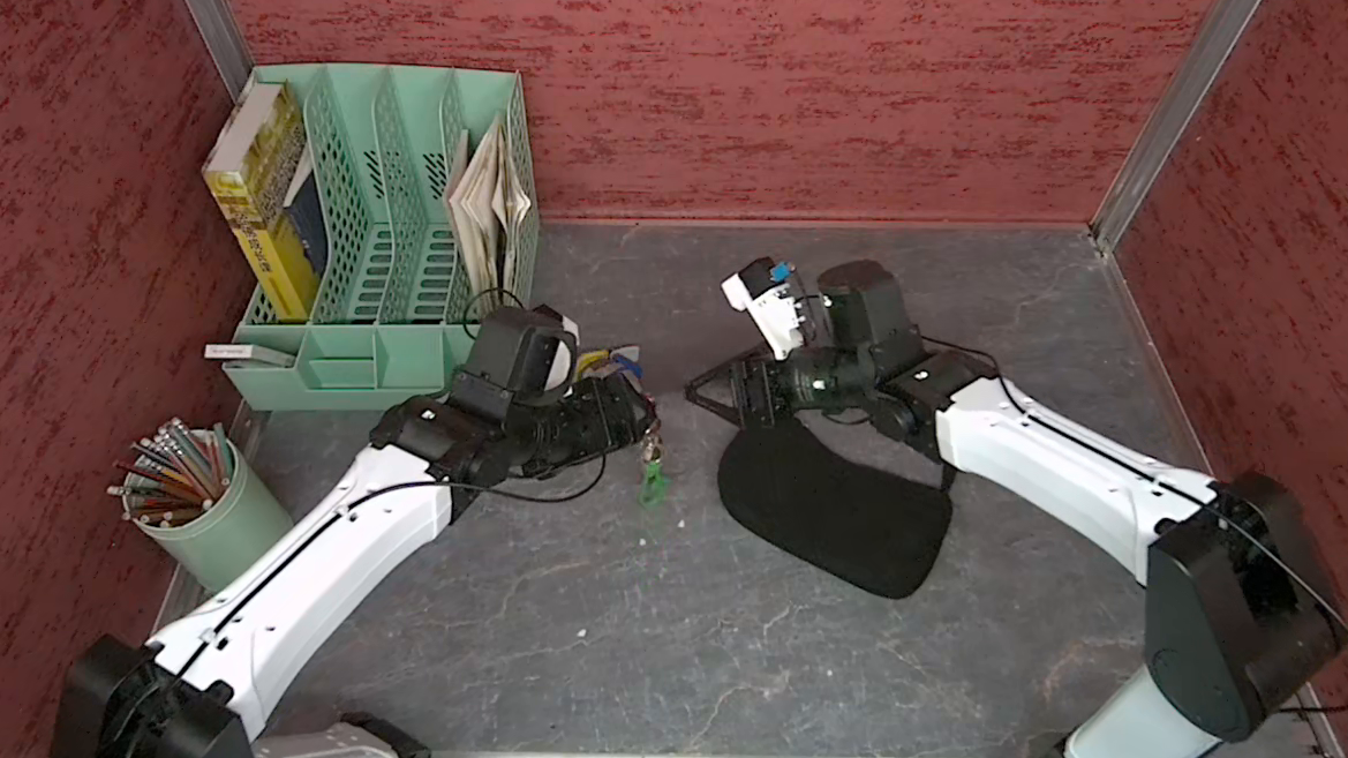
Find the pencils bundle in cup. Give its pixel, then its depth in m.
(170, 473), 0.825 m
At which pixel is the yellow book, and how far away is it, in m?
(253, 164), 0.929 m
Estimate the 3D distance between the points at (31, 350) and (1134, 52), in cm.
123.6
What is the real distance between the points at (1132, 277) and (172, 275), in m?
1.272
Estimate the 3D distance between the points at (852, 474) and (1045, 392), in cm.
29.3
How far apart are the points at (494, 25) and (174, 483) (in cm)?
61.6
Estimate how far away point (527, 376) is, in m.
0.639
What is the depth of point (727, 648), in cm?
85.4
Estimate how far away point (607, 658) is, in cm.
84.5
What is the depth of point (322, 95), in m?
1.021
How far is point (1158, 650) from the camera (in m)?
0.491
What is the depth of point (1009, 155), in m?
1.174
